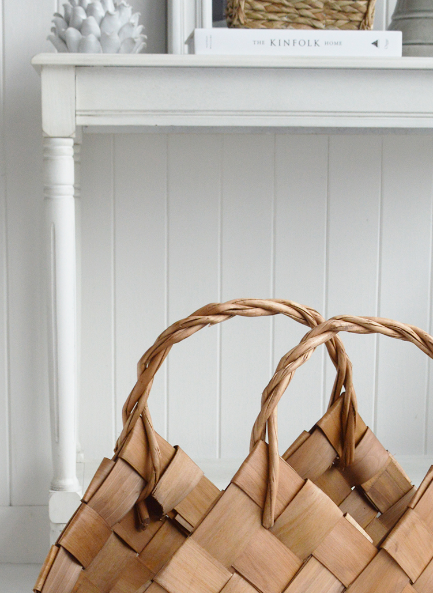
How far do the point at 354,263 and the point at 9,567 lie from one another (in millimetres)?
731

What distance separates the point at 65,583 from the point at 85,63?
634 mm

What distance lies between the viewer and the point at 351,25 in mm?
1290

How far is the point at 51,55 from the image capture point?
47.7 inches

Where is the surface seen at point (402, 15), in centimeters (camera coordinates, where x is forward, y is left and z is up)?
(140, -27, 41)

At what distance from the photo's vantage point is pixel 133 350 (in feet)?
5.09

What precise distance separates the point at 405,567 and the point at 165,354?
29 cm

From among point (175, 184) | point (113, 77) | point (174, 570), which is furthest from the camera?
point (175, 184)

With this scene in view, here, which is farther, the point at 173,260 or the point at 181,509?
the point at 173,260

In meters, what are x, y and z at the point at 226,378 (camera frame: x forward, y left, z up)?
(1.57, -0.02, -0.13)

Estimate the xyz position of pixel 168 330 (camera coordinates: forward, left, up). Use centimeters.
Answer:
(91, 5, -3)

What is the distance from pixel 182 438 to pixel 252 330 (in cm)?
21

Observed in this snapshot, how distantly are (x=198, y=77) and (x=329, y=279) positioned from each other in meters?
0.47

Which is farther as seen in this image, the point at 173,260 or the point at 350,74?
the point at 173,260

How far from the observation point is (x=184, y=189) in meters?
1.54

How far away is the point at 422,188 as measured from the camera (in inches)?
61.5

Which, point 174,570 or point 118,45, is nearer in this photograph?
point 174,570

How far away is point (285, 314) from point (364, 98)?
0.45m

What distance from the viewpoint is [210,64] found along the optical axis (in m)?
1.21

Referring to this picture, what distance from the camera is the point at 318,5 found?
4.21 ft

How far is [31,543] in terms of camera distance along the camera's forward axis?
1.54 m

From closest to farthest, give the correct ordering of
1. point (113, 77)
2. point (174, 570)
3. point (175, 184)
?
point (174, 570) < point (113, 77) < point (175, 184)

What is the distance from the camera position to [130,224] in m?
1.54
